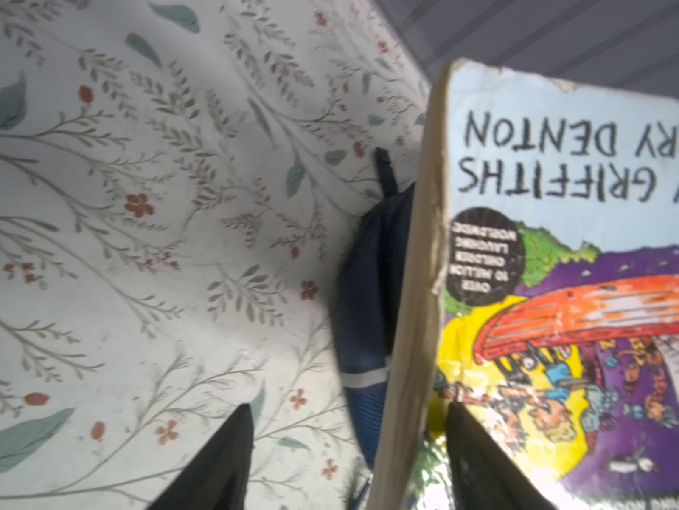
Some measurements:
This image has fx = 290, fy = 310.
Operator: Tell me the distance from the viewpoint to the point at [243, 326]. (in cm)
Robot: The point at [243, 326] appears at a camera distance of 20.4 cm.
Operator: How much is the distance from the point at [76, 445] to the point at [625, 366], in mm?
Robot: The 3D distance between the point at [76, 445] and the point at [625, 366] comes to 243 mm.
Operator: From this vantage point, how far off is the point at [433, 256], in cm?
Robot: The point at [433, 256] has a depth from the camera of 9.2 cm.
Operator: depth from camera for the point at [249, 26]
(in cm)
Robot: Relative to the camera, the point at [249, 26] sits at a depth of 24.0 cm.
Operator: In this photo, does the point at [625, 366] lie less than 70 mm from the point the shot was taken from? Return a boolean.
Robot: False
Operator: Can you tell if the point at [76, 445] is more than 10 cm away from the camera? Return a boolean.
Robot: True
